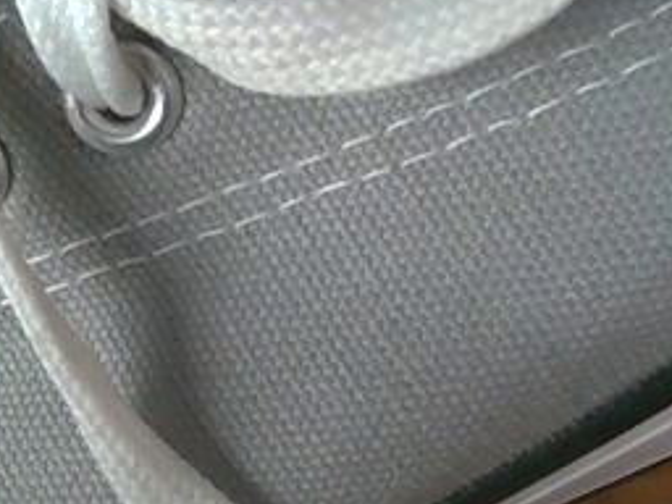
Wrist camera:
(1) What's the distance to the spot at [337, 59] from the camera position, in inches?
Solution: roughly 2.9 in
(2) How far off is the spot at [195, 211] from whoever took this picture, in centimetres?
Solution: roughly 8.5 cm
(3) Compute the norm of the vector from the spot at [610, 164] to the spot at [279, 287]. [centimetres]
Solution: roughly 2.8 cm
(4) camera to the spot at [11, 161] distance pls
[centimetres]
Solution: roughly 8.4 cm
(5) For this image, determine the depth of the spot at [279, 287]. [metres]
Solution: roughly 0.086 m
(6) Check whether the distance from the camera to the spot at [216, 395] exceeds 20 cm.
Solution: nope
